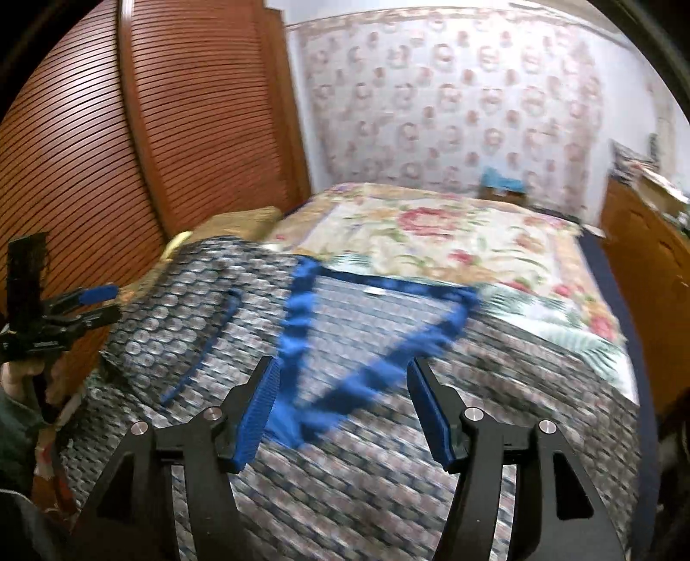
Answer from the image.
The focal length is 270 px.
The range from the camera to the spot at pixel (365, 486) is 16.3 centimetres.
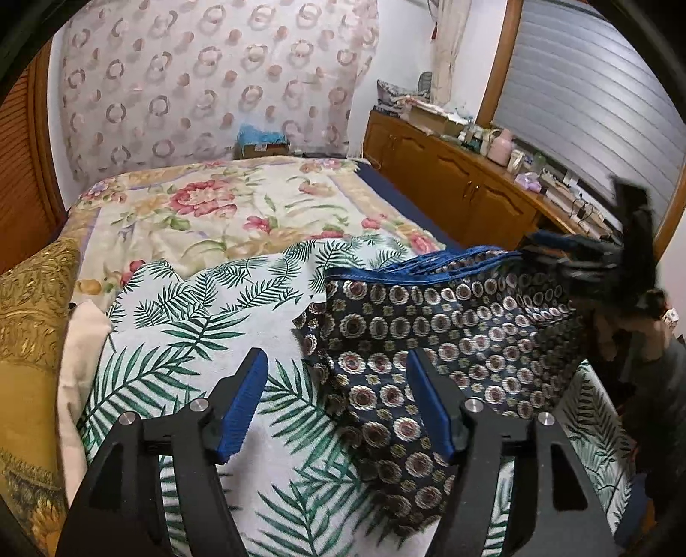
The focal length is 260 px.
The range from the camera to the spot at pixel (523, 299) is 19.7 centimetres.
